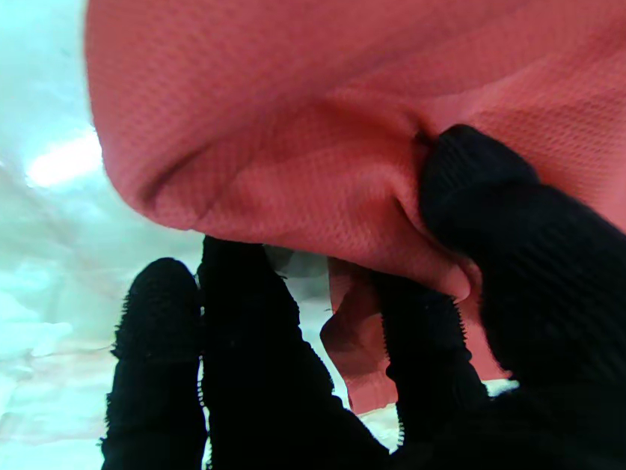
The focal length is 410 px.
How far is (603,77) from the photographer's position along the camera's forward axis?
3.76 inches

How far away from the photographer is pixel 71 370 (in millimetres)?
187

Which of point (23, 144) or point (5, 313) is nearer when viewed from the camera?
point (23, 144)

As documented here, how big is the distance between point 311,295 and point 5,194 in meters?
0.099

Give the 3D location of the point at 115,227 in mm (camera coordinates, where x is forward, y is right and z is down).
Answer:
(123, -57, -2)

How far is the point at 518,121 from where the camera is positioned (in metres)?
0.105

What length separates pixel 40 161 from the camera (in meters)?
0.103

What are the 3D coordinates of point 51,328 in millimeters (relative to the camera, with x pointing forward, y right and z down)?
(159, -98, 35)

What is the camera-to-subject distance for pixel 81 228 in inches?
4.78

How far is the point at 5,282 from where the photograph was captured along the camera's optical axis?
136 mm

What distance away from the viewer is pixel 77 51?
8.5cm

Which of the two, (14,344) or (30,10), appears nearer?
(30,10)

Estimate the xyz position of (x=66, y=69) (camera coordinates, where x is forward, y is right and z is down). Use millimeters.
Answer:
(87, -50, -34)

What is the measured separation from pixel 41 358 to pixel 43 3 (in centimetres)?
14.8

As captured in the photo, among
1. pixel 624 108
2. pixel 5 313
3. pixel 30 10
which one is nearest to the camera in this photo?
pixel 30 10

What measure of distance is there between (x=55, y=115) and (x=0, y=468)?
299 mm

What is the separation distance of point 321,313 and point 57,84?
0.119 meters

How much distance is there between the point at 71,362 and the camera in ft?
0.594

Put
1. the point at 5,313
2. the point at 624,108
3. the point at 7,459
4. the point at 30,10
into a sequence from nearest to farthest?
1. the point at 30,10
2. the point at 624,108
3. the point at 5,313
4. the point at 7,459

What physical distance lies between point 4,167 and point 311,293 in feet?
0.326

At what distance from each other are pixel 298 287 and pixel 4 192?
90 millimetres

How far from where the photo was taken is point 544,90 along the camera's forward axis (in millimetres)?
98
